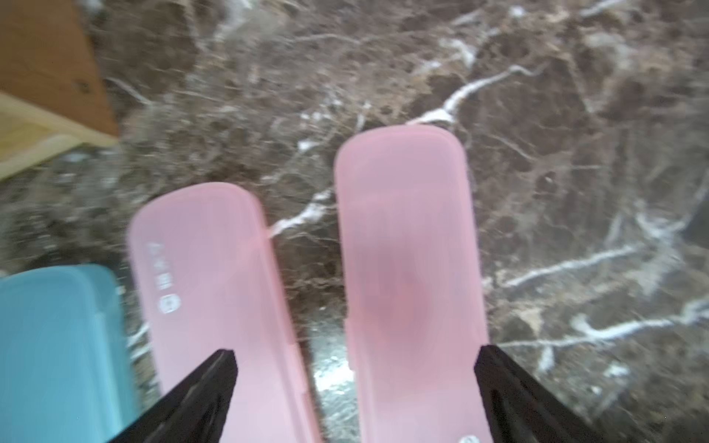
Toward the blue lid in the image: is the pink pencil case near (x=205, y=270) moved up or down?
down
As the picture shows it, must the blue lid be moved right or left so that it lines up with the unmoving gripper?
right
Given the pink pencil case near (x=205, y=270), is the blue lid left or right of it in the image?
left
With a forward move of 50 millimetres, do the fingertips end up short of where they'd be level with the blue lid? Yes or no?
no
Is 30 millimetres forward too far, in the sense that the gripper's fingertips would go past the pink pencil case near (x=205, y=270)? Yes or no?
no
